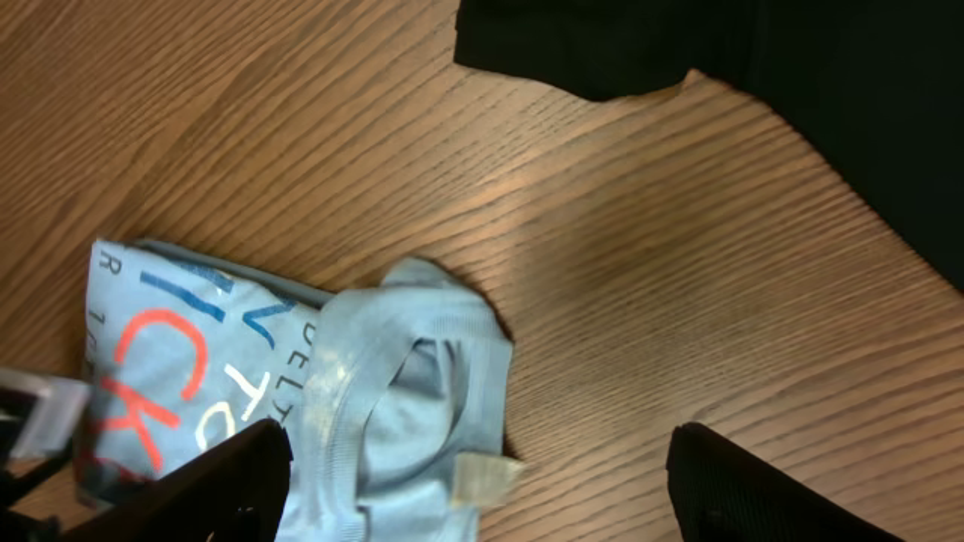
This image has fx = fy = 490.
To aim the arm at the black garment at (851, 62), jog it 6.5 in to the right and 2.6 in up.
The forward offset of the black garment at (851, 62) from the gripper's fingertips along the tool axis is 6.4 in.
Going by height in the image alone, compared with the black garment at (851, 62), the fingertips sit lower.
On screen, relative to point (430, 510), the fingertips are higher.
